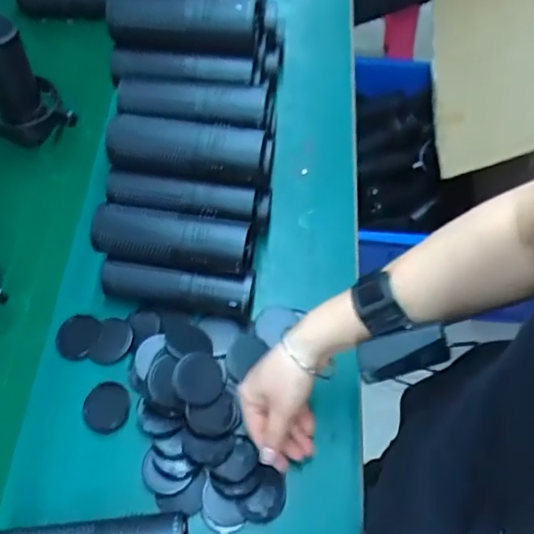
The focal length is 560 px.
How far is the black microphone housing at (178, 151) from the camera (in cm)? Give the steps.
Endpoints: (105, 140), (272, 161)
True size ≈ 17.9 cm
Size in pixels = √((272 - 105)² + (161 - 140)²) = 168 px
Depth = focal length × true size / size in pixels = 560 × 17.9 / 168 = 59.7 cm
